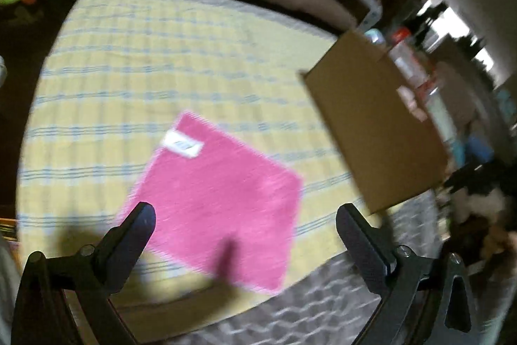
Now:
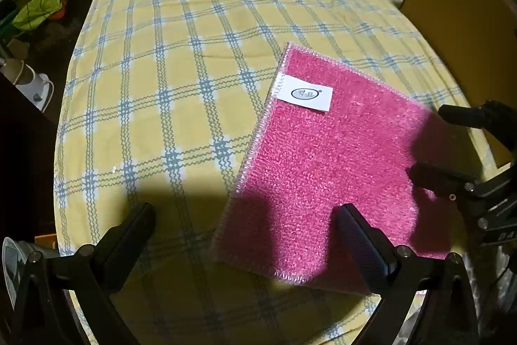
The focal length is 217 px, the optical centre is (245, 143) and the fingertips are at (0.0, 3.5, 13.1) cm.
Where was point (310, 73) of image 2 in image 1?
[191, 132]
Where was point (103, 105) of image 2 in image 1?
[60, 125]
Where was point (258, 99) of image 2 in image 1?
[154, 143]
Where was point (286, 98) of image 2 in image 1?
[169, 146]
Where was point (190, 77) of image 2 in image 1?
[118, 120]
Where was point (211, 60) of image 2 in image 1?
[132, 110]
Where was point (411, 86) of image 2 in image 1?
[274, 146]
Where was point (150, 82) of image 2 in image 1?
[93, 117]
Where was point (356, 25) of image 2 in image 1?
[245, 96]
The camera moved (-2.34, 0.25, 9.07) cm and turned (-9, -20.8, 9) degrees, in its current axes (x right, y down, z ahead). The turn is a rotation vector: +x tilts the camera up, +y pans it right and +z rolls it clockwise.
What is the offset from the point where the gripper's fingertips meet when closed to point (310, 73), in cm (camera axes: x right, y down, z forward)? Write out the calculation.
Match in image 1: (191, 132)
Lens distortion: too large to triangulate
Estimated depth ≈ 14.3 cm
Right of the camera ≈ 4.6 cm
Down from the camera ≈ -4.9 cm
From the fingertips = (right, down, depth) − fingertips = (4.6, -4.9, 14.3) − (0.0, 3.5, 13.1) = (4.6, -8.4, 1.2) cm
Would the fingertips close on that exact spot? no
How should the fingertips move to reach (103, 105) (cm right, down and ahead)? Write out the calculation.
Match in image 1: (60, 125)
Lens distortion: too large to triangulate
Estimated depth ≈ 12.9 cm
Right of the camera ≈ -10.2 cm
Down from the camera ≈ -2.7 cm
From the fingertips = (right, down, depth) − fingertips = (-10.2, -2.7, 12.9) − (0.0, 3.5, 13.1) = (-10.2, -6.2, -0.2) cm
Would the fingertips close on that exact spot? no
